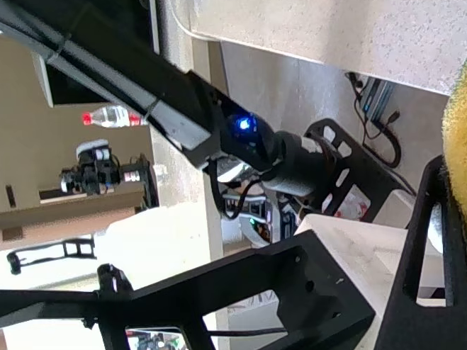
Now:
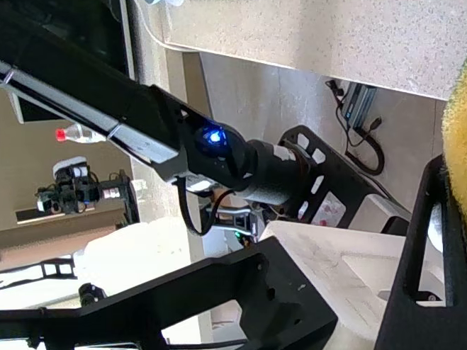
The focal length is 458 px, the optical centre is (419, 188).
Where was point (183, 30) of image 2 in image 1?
[211, 20]
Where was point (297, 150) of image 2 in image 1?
[324, 143]
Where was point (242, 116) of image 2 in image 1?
[260, 103]
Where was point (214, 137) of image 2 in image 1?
[243, 124]
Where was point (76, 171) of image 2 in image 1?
[99, 153]
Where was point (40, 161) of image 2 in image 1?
[64, 144]
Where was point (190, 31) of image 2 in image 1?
[217, 21]
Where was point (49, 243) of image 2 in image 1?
[70, 222]
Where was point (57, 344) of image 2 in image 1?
[110, 326]
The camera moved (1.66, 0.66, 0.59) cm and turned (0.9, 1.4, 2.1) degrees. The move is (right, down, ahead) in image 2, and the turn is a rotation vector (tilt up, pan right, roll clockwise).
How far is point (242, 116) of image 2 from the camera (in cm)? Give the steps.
Match in image 1: (260, 103)
Lens distortion: small
Without the rotation = (260, 103) rotated by (-0.9, -1.4, -2.1) degrees = (245, 116)
Parallax in x = 245 - 242 = 3 px, too small to triangulate
Depth by eye ≈ 302.5 cm
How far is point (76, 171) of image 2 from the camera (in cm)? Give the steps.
Match in image 1: (99, 153)
Lens distortion: small
Without the rotation = (99, 153) rotated by (-0.9, -1.4, -2.1) degrees = (81, 172)
Parallax in x = 81 - 76 = 5 px, too small to triangulate
Depth by eye ≈ 212.0 cm
